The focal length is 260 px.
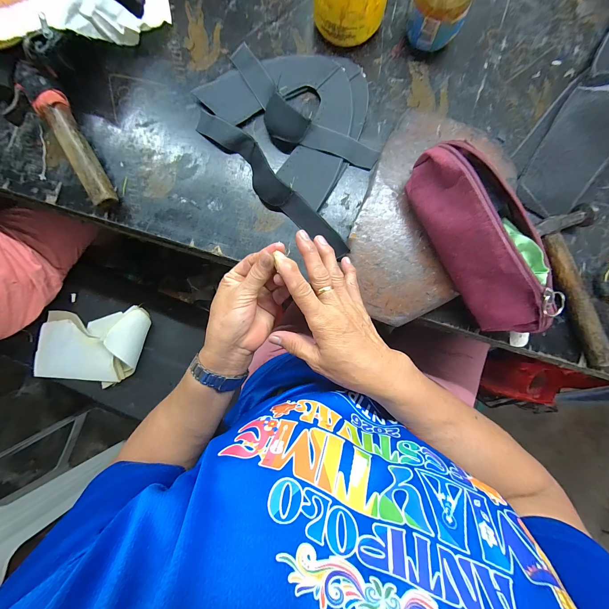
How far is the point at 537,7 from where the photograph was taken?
1.159 feet

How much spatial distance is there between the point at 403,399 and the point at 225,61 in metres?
0.49

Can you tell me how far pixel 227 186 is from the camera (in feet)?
1.18

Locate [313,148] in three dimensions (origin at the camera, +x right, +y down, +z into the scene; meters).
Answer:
(0.012, -0.211, 0.351)

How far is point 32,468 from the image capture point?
3.822ft

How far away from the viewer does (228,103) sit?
0.36m

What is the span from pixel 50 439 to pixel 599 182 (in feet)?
6.39

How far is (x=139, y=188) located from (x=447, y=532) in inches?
19.42

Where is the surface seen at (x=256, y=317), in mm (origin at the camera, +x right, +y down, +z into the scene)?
(-53, 14, 286)

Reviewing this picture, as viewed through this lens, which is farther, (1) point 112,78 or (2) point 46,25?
(1) point 112,78

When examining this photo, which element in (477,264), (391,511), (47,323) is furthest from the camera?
(47,323)

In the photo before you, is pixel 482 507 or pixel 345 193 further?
pixel 345 193

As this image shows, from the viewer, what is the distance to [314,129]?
13.70 inches

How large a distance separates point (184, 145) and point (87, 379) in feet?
1.70

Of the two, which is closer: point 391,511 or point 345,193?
point 391,511

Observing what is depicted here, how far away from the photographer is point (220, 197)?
36.0 cm

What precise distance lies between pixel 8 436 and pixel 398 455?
1621 mm

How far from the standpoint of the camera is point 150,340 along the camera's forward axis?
1.830 ft

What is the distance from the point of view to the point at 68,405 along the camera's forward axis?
1216 millimetres

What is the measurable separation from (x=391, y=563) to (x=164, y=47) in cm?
61.5

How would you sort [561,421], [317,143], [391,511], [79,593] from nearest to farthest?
1. [79,593]
2. [391,511]
3. [317,143]
4. [561,421]

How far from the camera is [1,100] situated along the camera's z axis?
0.37 meters

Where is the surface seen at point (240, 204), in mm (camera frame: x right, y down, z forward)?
(-88, -138, 358)
